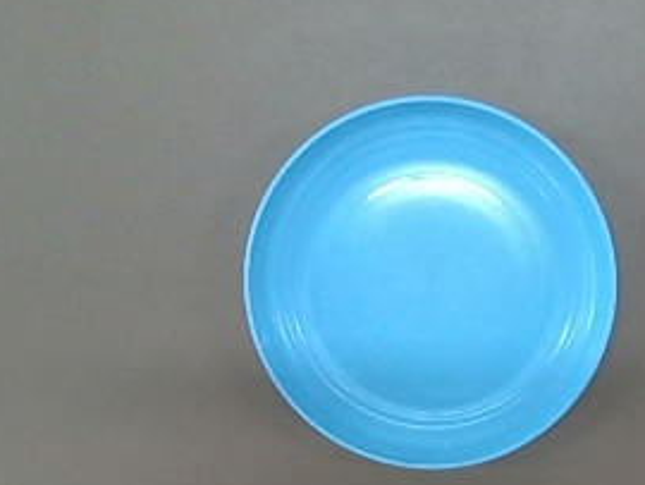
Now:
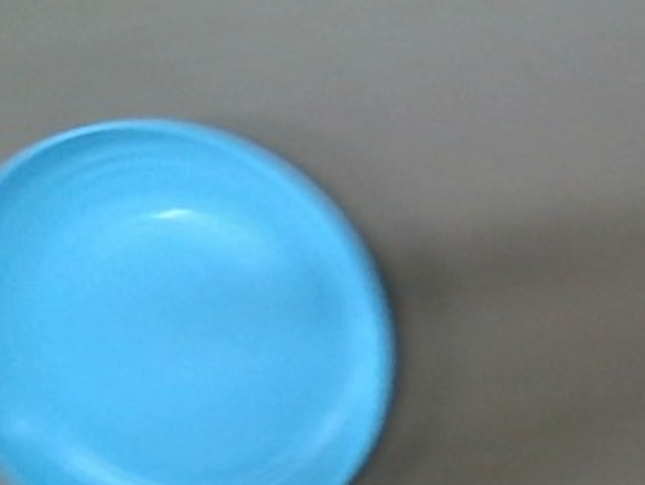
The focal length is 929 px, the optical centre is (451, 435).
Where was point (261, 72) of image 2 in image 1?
[558, 84]
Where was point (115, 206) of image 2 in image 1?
[415, 166]
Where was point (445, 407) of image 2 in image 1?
[636, 382]
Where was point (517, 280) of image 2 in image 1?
out of view
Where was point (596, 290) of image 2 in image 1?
out of view
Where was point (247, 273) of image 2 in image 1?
[506, 240]
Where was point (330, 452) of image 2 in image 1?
[541, 399]
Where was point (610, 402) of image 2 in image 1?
out of view
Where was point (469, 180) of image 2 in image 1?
out of view
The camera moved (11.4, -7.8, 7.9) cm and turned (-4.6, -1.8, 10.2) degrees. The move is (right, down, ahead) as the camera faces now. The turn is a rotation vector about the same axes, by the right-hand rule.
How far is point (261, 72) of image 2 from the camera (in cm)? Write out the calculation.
Match in image 1: (558, 84)
Lens distortion: small
Without the rotation = (558, 84) rotated by (4.6, 1.8, -10.2) degrees = (519, -22)
Parallax in x = 519 - 261 = 258 px
Pixels from centre = 519 - 451 = 68 px
Depth = (focal length × move right - pixels from centre × move ahead) / parallax = (929 × 11.4 - 68 × 7.9) / 258 = (10590.6 - 537.2) / 258 = 10053.4 / 258 = 39.0 cm
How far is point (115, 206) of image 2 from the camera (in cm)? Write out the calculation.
Match in image 1: (415, 166)
Lens distortion: small
Without the rotation = (415, 166) rotated by (4.6, 1.8, -10.2) degrees = (389, 92)
Parallax in x = 389 - 115 = 274 px
Pixels from centre = 389 - 451 = -62 px
Depth = (focal length × move right - pixels from centre × move ahead) / parallax = (929 × 11.4 - (-62) × 7.9) / 274 = (10590.6 - (-489.8)) / 274 = 11080.4 / 274 = 40.4 cm
